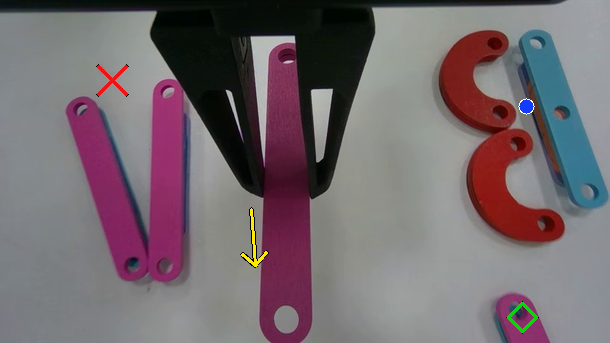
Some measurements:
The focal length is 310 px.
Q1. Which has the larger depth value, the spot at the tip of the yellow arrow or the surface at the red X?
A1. the surface at the red X

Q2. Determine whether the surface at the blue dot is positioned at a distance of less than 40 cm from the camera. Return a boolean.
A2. true

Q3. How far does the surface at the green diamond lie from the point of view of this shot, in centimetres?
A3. roughly 16.8 cm

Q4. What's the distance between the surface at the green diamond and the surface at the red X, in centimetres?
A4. roughly 30.4 cm

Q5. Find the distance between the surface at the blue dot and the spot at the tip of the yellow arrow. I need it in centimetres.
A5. roughly 20.6 cm

